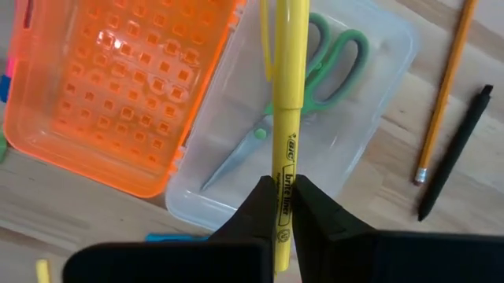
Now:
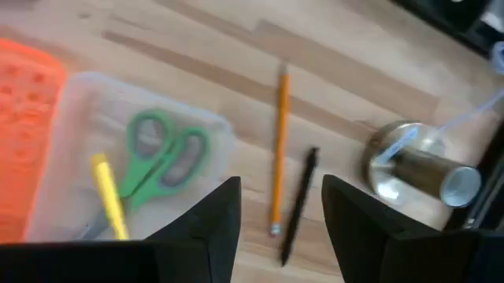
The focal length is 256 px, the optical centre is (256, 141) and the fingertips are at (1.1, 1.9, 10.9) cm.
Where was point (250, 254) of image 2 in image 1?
[386, 201]
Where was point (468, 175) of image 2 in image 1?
out of view
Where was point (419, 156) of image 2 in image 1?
out of view
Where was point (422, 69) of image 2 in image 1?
out of view
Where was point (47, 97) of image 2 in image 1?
out of view
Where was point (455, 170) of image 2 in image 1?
out of view
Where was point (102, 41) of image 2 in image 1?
out of view
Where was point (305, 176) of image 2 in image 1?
[466, 120]
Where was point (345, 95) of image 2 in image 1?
out of view
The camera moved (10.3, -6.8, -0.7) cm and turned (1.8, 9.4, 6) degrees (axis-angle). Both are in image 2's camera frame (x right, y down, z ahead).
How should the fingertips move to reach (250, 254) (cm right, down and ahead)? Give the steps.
Same point in image 1: (386, 201)
Lens distortion: small
With the camera's turn undone = (386, 201) rotated by (-1.8, -9.4, -6) degrees = (343, 194)
Parallax in x = 343 − 250 = 93 px
Pixels from centre = 343 − 256 = 87 px
Depth = (focal length × move right − pixels from centre × move ahead) ÷ parallax = (256 × 10.3 − 87 × (-0.7)) ÷ 93 = (2636.8 − (-60.9)) ÷ 93 = 2697.7 ÷ 93 = 29.0 cm
Right of the camera = (x − centre x) × depth ÷ focal length = (250 − 256) × 29.0 ÷ 256 = -0.7 cm
Down from the camera = (y − centre y) × depth ÷ focal length = (254 − 141) × 29.0 ÷ 256 = 12.8 cm
From the fingertips = (right, down, depth) − fingertips = (-0.7, 12.8, 29.0) − (1.1, 1.9, 10.9) = (-1.8, 10.9, 18.1) cm
Between the fingers? no
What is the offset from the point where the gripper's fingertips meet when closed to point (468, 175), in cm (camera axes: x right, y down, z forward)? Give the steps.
Same point in image 1: out of view, so can't triangulate
Depth by eye ≈ 22.3 cm
Right of the camera ≈ 18.7 cm
Down from the camera ≈ 3.0 cm
From the fingertips = (right, down, depth) − fingertips = (18.7, 3.0, 22.3) − (1.1, 1.9, 10.9) = (17.6, 1.1, 11.4) cm
Between the fingers? no
